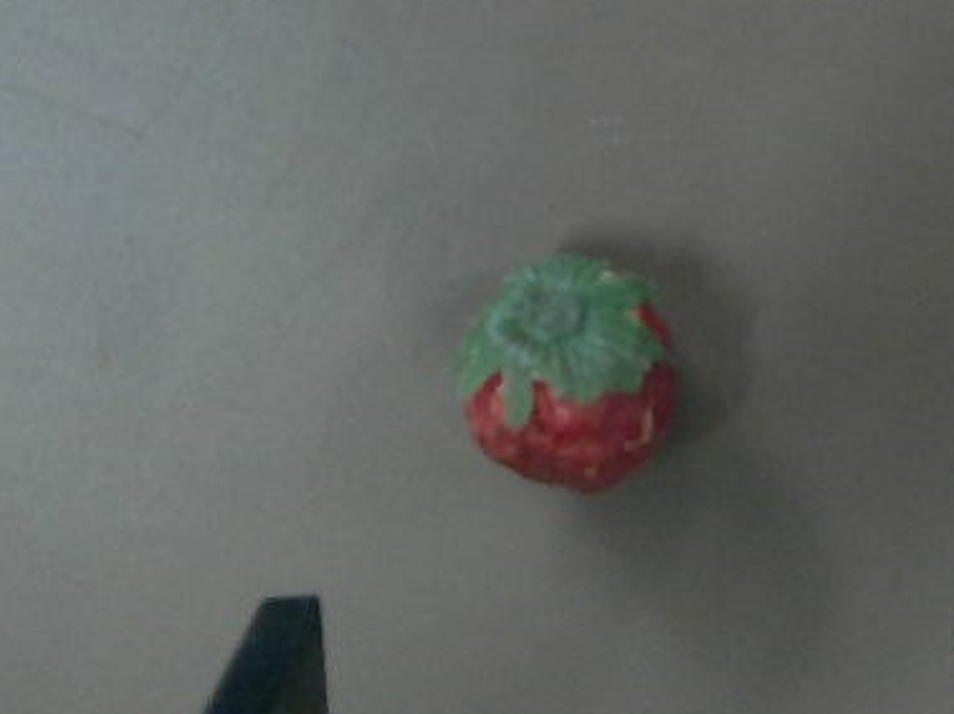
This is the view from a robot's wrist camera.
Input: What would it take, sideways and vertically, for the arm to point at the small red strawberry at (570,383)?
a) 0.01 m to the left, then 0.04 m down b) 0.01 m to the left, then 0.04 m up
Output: b) 0.01 m to the left, then 0.04 m up
